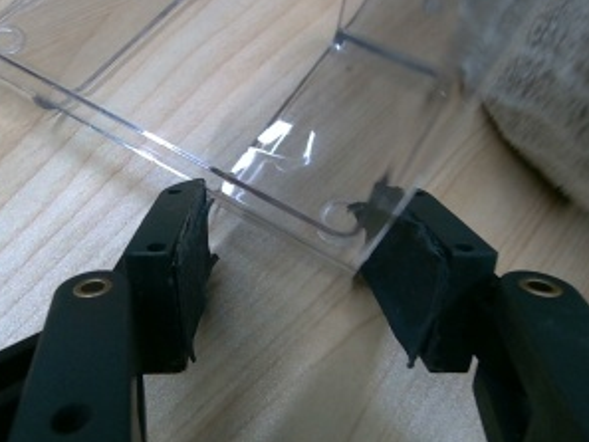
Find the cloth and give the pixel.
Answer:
(576, 100)

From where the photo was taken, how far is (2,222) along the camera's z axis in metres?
0.106

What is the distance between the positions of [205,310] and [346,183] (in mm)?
48

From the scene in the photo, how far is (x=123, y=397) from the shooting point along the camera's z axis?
5.0cm

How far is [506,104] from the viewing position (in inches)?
5.00

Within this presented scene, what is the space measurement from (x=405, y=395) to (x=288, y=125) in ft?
0.253

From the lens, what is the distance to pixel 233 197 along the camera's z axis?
0.375 ft

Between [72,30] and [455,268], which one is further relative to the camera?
[72,30]

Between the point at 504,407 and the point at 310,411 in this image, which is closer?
the point at 504,407

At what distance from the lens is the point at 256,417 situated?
0.092m

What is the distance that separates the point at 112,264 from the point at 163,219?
0.104 feet

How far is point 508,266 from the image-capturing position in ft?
0.370

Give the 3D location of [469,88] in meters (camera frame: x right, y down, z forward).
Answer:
(0.056, -0.043, 0.143)

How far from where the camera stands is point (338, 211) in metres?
0.110

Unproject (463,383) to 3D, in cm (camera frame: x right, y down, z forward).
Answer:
(3.9, 3.7, 10.1)

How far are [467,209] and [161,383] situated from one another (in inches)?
3.64

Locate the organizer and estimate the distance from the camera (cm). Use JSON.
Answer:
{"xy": [290, 169], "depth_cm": 11.6}

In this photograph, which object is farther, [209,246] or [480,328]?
[209,246]

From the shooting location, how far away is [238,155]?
0.407 feet
